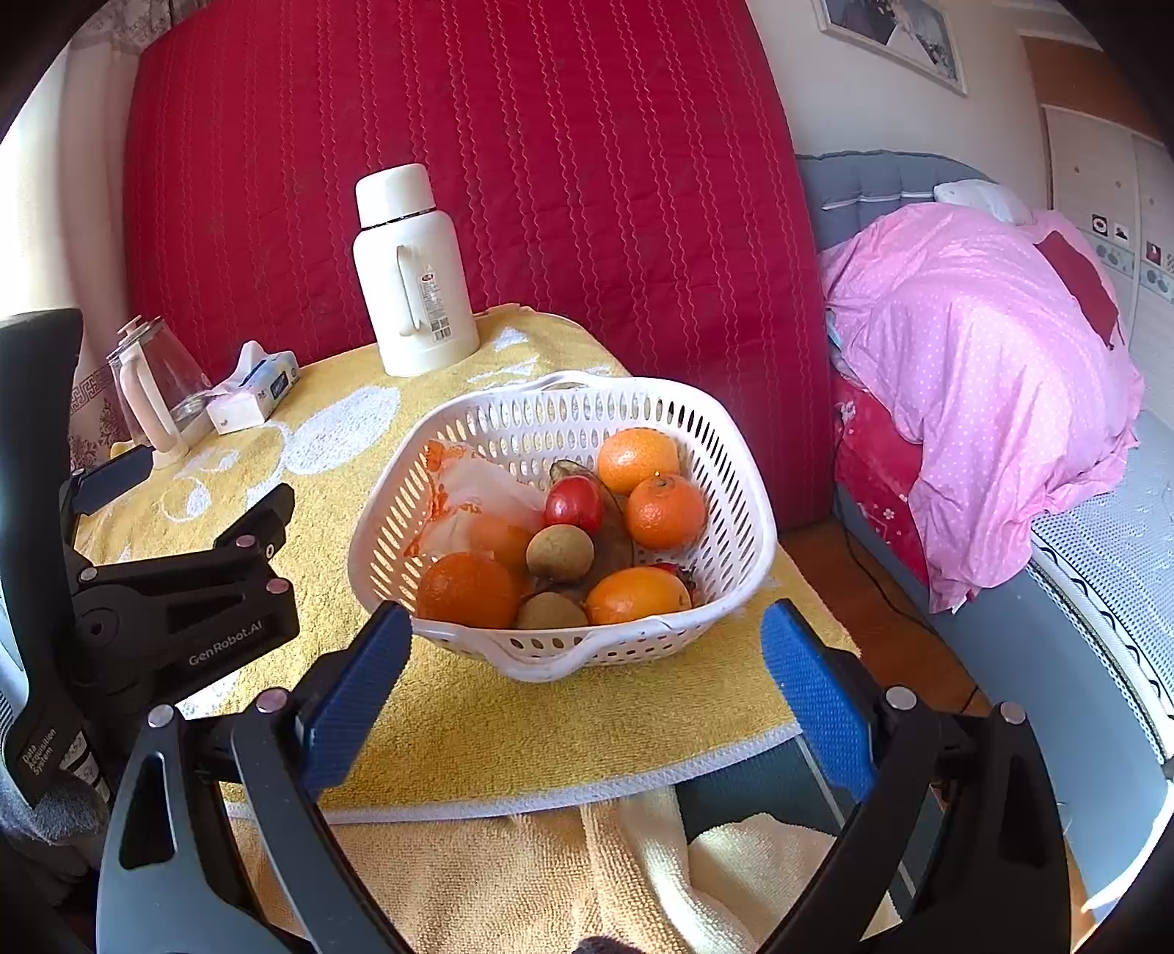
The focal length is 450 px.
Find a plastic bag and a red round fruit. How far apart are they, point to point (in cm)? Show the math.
Plastic bag: pixel (478, 508), depth: about 19.6 cm
Red round fruit: pixel (572, 501), depth: about 20.6 cm
Difference in the image plane: about 4.2 cm
Depth difference = 20.6 - 19.6 = 1.0 cm
Distance = sqrt(difference in the image plane^2 + depth difference^2) = sqrt(4.2^2 + 1.0^2) = 4.3 cm
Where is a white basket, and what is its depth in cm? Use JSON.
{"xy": [560, 415], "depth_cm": 26.5}
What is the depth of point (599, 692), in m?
0.178
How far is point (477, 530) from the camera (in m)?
0.193
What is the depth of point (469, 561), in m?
0.167
